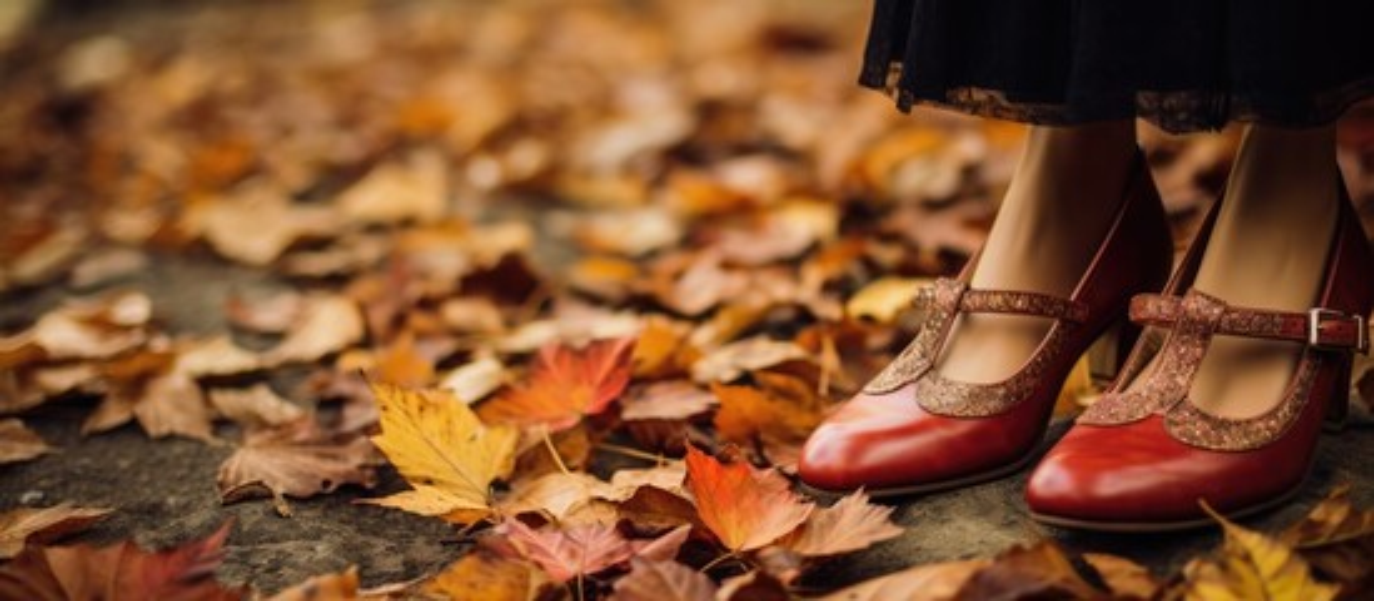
How far off is the red shoe at (984, 414) from whoever took this picture?
a. 737 millimetres
b. 404 millimetres
a
Distance of the maple leaf at (296, 464) from the lens?
a. 407 millimetres
b. 829 millimetres
c. 1685 millimetres
b
distance from the maple leaf at (296, 464) to the red shoe at (984, 414)?
a. 332 millimetres
b. 669 millimetres
a
Depth to the surface at (1297, 6), please.
a. 168 millimetres
b. 677 millimetres
c. 338 millimetres
d. 84 millimetres
b
Let me know the depth of the surface at (476, 469).
a. 772 millimetres
b. 1609 millimetres
a
What is the distance between the camera and the surface at (922, 514)?
a. 734 millimetres
b. 443 millimetres
c. 2019 millimetres
d. 1217 millimetres
a
depth from camera for the surface at (1127, 452)
a. 1035 millimetres
b. 1562 millimetres
c. 686 millimetres
d. 2358 millimetres
c
I want to know how far the surface at (1127, 452) is from the surface at (922, 514).
a. 20 millimetres
b. 44 millimetres
c. 95 millimetres
c
